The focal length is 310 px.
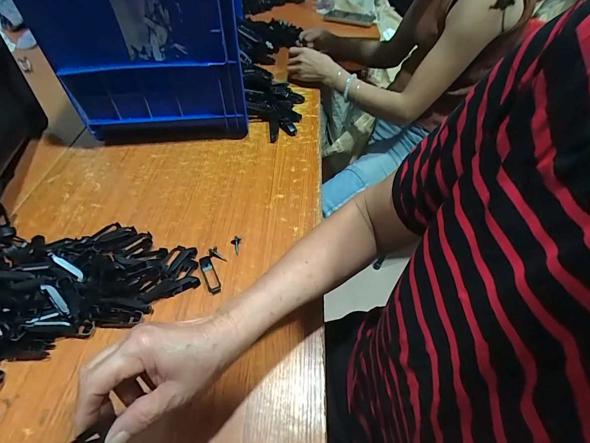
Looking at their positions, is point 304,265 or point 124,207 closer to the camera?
point 304,265

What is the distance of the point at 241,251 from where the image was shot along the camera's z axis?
46.8 cm

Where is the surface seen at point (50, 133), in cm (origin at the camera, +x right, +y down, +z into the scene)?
(-52.4, -18.8, 67.1)

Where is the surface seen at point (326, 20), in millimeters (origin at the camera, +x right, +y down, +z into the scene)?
(107, -678, 1057)

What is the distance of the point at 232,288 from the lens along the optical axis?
43.1 centimetres

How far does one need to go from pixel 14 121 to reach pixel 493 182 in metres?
0.72

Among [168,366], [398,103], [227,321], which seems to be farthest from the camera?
[398,103]

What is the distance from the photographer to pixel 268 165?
1.938 feet

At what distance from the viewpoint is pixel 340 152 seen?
82.4 cm

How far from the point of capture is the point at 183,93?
55.0 centimetres

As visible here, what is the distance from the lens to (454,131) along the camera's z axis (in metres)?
0.25

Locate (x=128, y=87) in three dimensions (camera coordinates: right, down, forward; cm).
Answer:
(-28.3, -22.8, 53.1)

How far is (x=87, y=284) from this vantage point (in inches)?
15.94

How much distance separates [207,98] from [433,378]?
540 millimetres

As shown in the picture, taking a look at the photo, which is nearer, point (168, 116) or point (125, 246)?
point (125, 246)

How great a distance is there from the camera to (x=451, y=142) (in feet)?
0.84

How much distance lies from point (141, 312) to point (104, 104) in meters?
0.38

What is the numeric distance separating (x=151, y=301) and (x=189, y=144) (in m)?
0.33

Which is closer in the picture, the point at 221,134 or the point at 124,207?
the point at 124,207

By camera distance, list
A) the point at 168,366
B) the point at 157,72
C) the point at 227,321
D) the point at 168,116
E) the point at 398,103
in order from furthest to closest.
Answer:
1. the point at 398,103
2. the point at 168,116
3. the point at 157,72
4. the point at 227,321
5. the point at 168,366

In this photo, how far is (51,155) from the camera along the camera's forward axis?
60.2cm

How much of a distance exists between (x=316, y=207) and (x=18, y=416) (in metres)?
0.45

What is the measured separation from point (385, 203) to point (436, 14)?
19.91 inches
